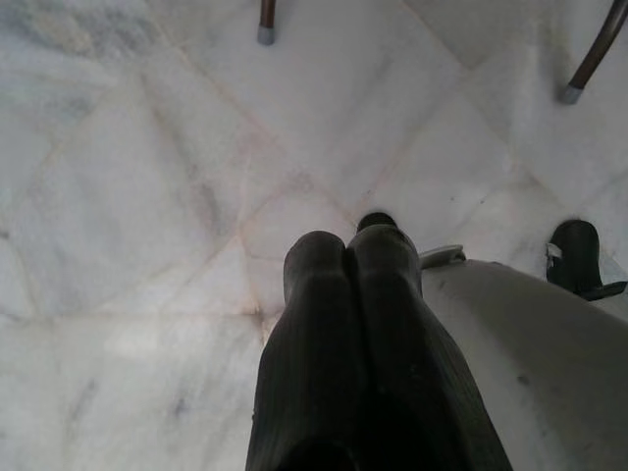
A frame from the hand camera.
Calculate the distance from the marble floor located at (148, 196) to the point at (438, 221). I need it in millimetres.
452 millimetres
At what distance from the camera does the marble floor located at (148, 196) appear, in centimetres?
63.4 centimetres
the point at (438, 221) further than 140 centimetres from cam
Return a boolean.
False
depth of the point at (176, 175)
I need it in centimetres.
62.8 centimetres
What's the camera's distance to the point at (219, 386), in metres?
0.654 metres
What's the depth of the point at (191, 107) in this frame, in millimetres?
619 millimetres
